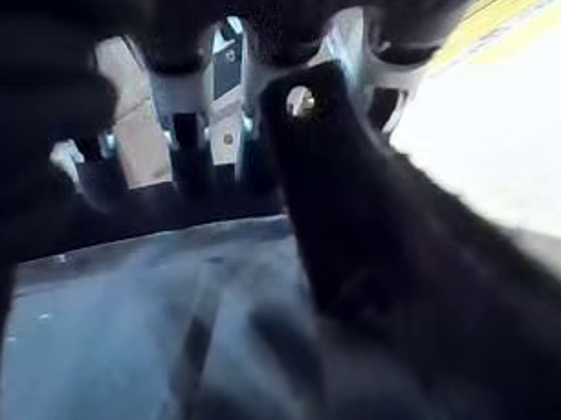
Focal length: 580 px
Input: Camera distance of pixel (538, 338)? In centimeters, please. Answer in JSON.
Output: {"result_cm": 10.1}
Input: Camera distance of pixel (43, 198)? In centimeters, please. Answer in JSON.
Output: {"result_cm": 6.0}
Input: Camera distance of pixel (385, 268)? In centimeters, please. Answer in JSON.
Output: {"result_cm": 11.7}
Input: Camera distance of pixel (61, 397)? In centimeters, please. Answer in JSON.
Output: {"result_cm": 13.9}
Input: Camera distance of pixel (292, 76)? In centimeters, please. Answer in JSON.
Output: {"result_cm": 11.3}
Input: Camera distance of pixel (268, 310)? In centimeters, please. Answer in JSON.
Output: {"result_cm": 14.4}
